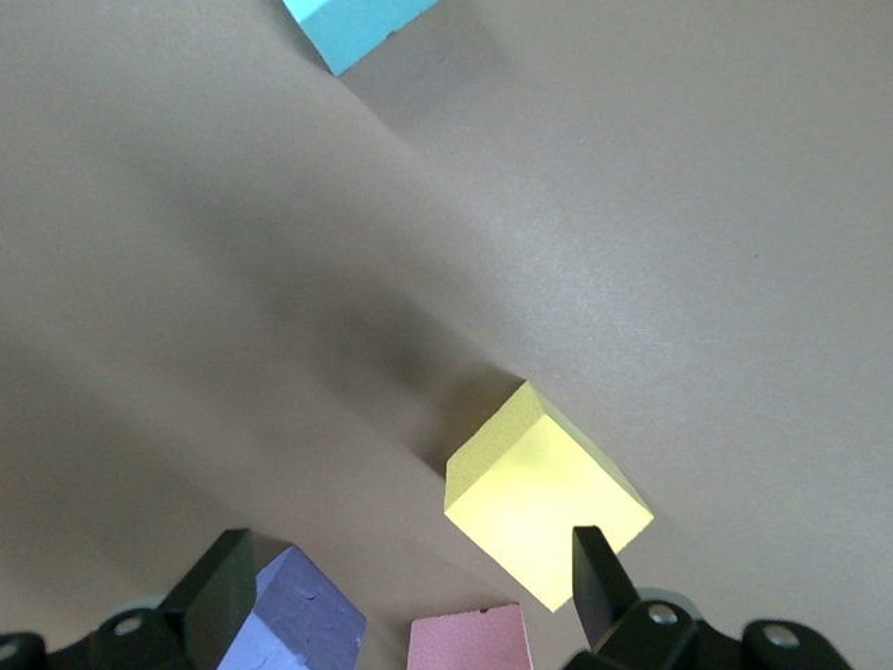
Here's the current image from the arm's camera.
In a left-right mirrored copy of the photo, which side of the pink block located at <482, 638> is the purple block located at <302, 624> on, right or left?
right
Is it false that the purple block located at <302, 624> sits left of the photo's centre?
no
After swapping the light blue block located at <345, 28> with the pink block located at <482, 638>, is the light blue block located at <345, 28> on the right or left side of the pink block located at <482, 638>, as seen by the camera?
right
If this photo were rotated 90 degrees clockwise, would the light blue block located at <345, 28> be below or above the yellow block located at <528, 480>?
above
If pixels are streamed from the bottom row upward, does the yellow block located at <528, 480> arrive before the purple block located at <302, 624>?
no
